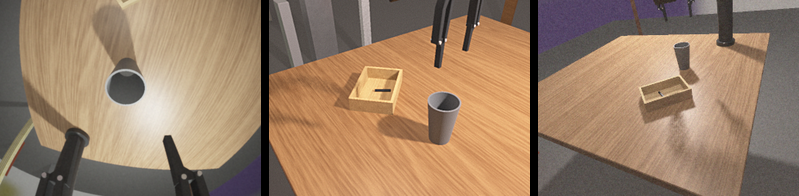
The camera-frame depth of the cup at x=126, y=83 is twenty-seven centimetres.
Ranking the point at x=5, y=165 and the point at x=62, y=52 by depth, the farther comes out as the point at x=5, y=165.
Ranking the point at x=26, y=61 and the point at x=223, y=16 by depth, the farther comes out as the point at x=26, y=61.
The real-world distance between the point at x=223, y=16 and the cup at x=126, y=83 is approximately twenty-nine centimetres.
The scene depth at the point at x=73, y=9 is twenty-one centimetres.
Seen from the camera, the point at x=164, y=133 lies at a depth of forty-one centimetres.
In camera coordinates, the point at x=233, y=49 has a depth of twenty-five centimetres.
